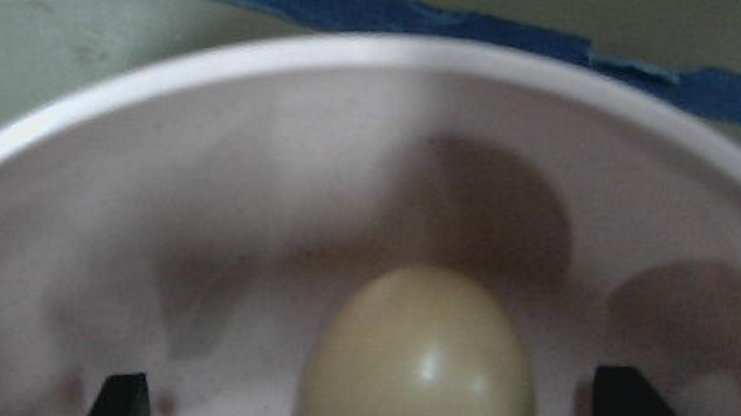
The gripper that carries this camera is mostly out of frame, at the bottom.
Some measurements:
lateral gap from the gripper to the egg seen at x=414, y=401:
Right by 6 mm
